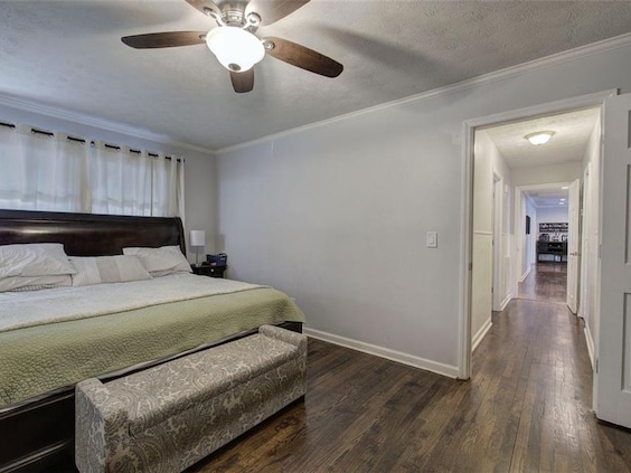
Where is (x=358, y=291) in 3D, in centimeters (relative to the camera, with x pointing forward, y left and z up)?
(314, -45, -57)

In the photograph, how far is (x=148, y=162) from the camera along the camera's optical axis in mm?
3888

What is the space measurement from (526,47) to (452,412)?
2479 millimetres

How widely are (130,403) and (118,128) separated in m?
3.42

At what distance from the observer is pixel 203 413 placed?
1.53 meters

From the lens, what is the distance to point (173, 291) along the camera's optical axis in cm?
248

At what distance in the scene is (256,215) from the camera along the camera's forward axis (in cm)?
412

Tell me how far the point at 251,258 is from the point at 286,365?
240cm

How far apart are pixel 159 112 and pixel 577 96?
360cm

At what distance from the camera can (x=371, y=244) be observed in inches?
119

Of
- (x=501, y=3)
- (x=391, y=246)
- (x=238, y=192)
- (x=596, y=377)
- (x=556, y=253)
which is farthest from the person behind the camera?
(x=556, y=253)

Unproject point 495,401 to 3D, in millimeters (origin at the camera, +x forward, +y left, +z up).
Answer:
(2162, -1286, -1186)

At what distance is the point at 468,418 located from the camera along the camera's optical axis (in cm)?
197

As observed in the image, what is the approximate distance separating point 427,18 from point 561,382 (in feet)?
9.38

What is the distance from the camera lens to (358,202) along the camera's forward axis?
3127 millimetres

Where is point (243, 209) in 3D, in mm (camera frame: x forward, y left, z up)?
(4297, 1028, 383)

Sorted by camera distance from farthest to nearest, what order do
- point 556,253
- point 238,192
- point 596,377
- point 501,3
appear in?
1. point 556,253
2. point 238,192
3. point 596,377
4. point 501,3

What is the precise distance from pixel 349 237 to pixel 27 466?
2688mm

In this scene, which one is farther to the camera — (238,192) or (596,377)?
(238,192)

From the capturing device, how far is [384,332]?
9.66ft

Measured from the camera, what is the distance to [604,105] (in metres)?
1.92

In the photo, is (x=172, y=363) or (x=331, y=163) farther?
(x=331, y=163)

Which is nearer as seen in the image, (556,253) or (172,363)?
(172,363)
